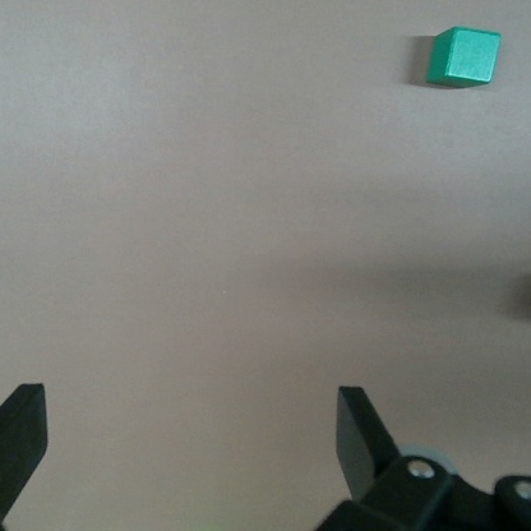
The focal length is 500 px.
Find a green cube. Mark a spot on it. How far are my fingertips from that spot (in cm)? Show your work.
Where the fingertips would meet: pixel (192, 417), depth ≈ 16.4 cm
Green cube: pixel (465, 52), depth ≈ 49.6 cm
Ahead = object depth - fingertip depth = 49.6 - 16.4 = 33.2 cm
Right of the fingertips ≈ 25.5 cm
Down from the fingertips ≈ -24.1 cm
Straight-line distance = √(ahead² + right² + down²) = √(33.2² + 25.5² + (-24.1)²) = 48.3 cm
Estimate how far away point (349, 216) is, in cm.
57.4
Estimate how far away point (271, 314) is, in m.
0.595
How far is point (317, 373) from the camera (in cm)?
60.9
